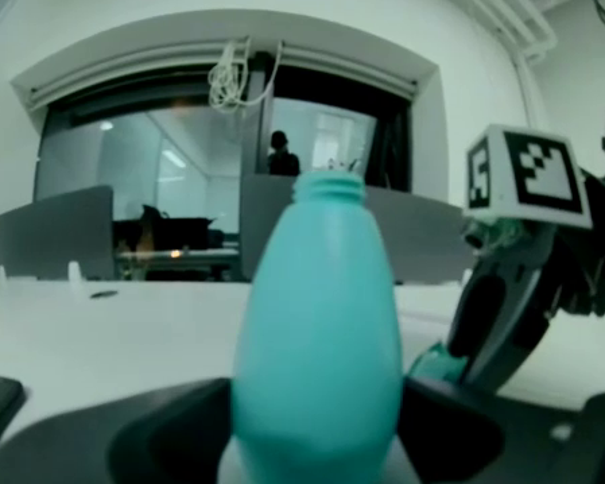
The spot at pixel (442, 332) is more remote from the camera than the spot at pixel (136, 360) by 8.3 cm.
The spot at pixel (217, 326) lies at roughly 23.5 cm from the camera.
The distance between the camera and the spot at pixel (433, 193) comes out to 81.7 cm.
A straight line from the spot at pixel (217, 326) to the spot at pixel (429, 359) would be 23.7 cm long.
